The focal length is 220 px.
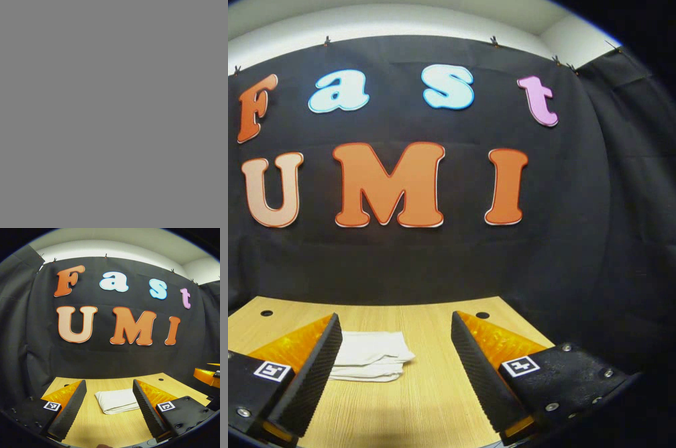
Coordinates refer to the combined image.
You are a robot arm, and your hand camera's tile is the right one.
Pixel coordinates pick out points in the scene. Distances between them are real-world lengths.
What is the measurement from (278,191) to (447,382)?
850mm

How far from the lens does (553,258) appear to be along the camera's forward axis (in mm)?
890

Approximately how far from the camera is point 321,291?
2.255 ft

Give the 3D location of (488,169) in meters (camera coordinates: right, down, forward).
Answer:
(0.138, -0.216, 0.740)

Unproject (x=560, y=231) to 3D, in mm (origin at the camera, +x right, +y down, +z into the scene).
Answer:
(497, 38, 884)

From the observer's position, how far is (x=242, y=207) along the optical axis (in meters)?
0.51

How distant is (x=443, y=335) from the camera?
611mm

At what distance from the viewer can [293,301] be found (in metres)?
0.66

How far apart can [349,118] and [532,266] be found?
96.5 cm

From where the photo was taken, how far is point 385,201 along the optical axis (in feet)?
2.17

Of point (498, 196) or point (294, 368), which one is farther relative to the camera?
point (498, 196)

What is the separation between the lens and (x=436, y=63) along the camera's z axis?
59.3cm

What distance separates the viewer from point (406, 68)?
57.3 centimetres

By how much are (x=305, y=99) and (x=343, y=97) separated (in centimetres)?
14.9

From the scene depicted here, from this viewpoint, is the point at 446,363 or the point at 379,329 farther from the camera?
the point at 379,329

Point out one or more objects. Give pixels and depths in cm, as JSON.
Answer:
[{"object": "trousers", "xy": [370, 357], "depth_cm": 41.8}]

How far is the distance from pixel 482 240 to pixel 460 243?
0.09 m

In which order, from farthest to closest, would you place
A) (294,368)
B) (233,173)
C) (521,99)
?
(521,99) → (233,173) → (294,368)
